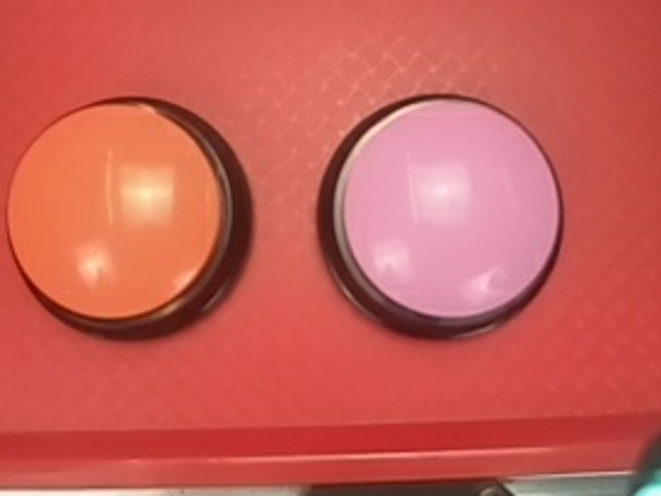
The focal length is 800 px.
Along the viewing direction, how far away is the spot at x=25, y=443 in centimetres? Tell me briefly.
About 28.7 centimetres.

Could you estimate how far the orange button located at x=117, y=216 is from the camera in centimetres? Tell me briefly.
I'd estimate 26.7 centimetres.

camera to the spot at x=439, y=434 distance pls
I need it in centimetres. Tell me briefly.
About 28.6 centimetres.

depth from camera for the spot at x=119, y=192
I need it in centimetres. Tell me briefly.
The spot at x=119, y=192 sits about 26.8 centimetres away.

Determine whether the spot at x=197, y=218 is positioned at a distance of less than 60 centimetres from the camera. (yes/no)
Yes

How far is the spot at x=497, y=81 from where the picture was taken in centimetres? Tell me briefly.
Somewhere near 30.3 centimetres.

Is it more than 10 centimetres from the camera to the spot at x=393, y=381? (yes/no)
Yes

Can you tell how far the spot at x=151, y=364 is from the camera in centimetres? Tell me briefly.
Approximately 29.3 centimetres.

